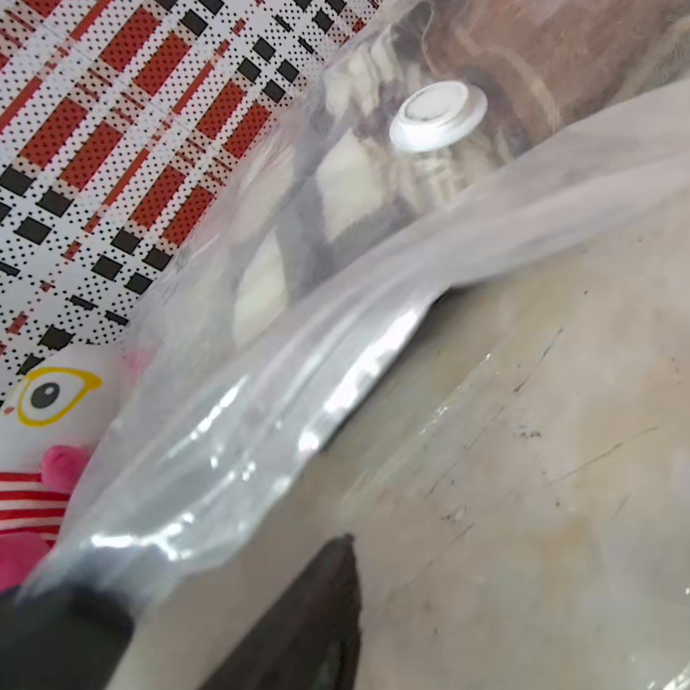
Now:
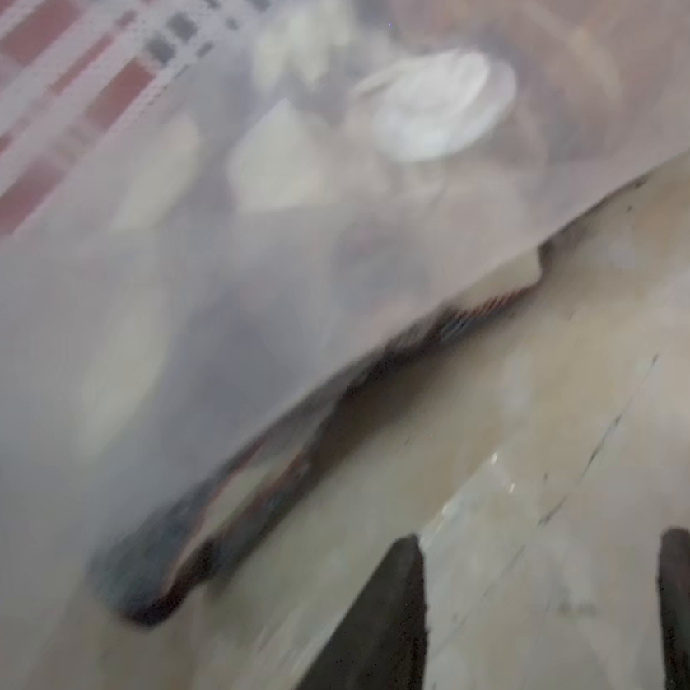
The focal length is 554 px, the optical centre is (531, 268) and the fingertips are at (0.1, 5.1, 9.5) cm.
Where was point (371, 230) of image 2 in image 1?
[405, 208]
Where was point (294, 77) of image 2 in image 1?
[355, 109]
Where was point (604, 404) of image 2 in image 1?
[554, 322]
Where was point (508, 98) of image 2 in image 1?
[484, 109]
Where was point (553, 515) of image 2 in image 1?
[521, 386]
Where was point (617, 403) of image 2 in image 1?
[561, 320]
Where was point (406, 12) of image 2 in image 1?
[431, 54]
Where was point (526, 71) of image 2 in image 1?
[496, 96]
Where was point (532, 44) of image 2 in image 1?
[508, 81]
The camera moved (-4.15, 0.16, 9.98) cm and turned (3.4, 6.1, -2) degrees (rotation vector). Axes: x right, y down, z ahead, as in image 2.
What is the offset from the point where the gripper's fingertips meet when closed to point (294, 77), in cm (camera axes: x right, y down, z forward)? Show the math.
Same point in image 1: (355, 109)
Lens distortion: small
Without the rotation = (355, 109) rotated by (-3.4, -6.1, 2) degrees = (296, 131)
Shift in y = 131 - 77 = 54 px
Pixels from centre = 131 - 268 = -137 px
Depth = (focal length · move down - pixels from centre · move ahead) / shift = (554 · 0.16 - (-137) · 9.98) / 54 = (88.64 - (-1367.26)) / 54 = 1455.9 / 54 = 27.0 cm
Right of the camera ≈ -11.6 cm
Down from the camera ≈ -8.7 cm
Offset = (right, down, depth) - fingertips = (-11.6, -8.7, 27.0) - (0.1, 5.1, 9.5) = (-11.7, -13.8, 17.5) cm
Would the fingertips close on that exact spot? no
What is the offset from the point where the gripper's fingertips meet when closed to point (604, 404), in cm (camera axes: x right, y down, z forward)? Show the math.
Same point in image 1: (554, 322)
Lens distortion: small
Without the rotation = (554, 322) rotated by (-3.4, -6.1, 2) degrees = (492, 355)
Shift in x = 492 - 604 = -112 px
Pixels from centre = 492 - 531 = -39 px
Depth = (focal length · move right - pixels from centre · move ahead) / shift = (554 · (-4.15) - (-39) · 9.98) / (-112) = (-2299.1 - (-389.22)) / (-112) = -1909.88 / (-112) = 17.1 cm
Right of the camera ≈ 2.2 cm
Down from the camera ≈ 3.9 cm
Offset = (right, down, depth) - fingertips = (2.2, 3.9, 17.1) - (0.1, 5.1, 9.5) = (2.1, -1.2, 7.6) cm
Would the fingertips close on that exact spot? no
